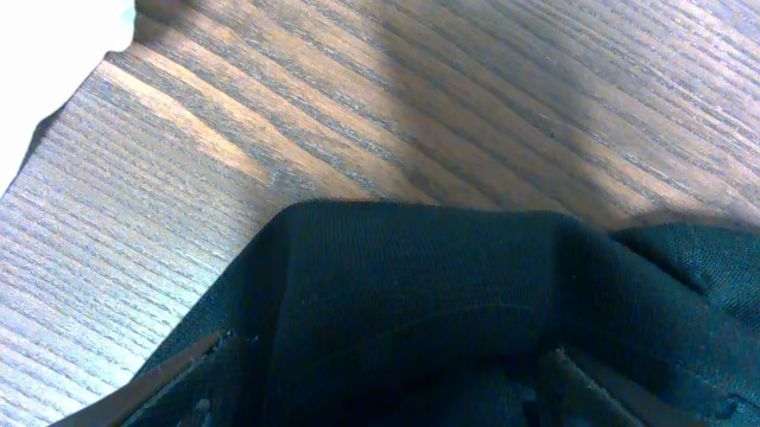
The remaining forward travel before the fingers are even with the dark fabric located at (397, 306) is 2.1 centimeters.
